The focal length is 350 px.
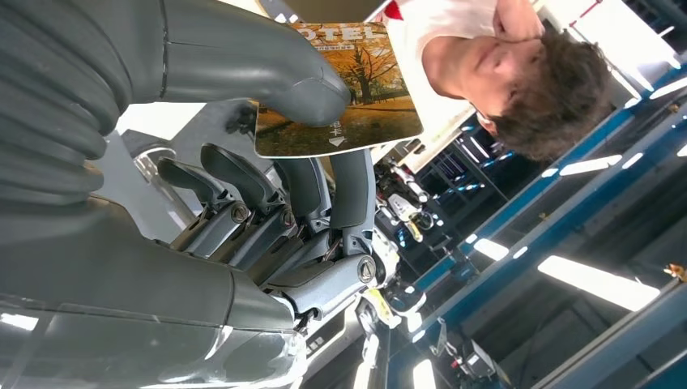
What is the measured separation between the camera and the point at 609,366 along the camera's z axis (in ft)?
5.75

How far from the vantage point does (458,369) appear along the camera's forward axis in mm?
2001

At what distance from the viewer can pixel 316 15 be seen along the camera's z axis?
319mm

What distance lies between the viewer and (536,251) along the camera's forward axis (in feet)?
11.09

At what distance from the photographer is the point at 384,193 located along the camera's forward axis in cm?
401.1
